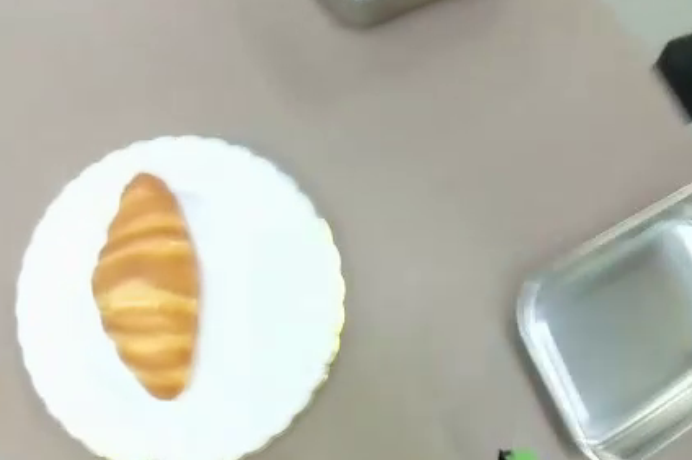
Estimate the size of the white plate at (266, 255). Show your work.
True size ≈ 22.4 cm
Edge pixels: (72, 435), (285, 174)
Size in the image = √((285 − 72)² + (435 − 174)²) = 337 px
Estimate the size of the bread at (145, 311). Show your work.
True size ≈ 13.9 cm
Edge pixels: (145, 173), (145, 389)
Size in the image = 389 − 173 = 216 px
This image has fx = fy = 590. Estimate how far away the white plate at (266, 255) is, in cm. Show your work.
Depth = focal length × true size ÷ size in the image = 590 × 22.4 ÷ 337 = 39.2 cm
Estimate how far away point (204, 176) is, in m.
0.388
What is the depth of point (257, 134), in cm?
39.7
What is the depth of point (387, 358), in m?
0.372
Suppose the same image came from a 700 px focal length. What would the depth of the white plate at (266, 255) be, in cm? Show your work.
Depth = focal length × true size ÷ size in the image = 700 × 22.4 ÷ 337 = 46.5 cm
